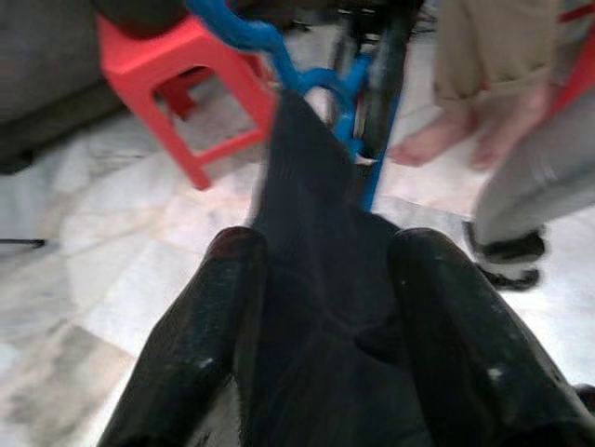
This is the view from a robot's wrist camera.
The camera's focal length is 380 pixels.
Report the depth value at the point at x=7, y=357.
It's roughly 105.7cm from the lens.
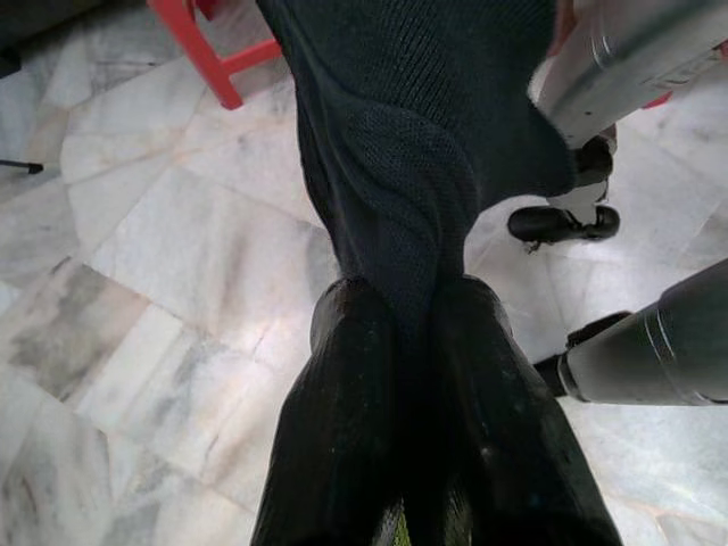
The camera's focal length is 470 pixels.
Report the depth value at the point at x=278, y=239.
It's roughly 96.1cm from the lens.
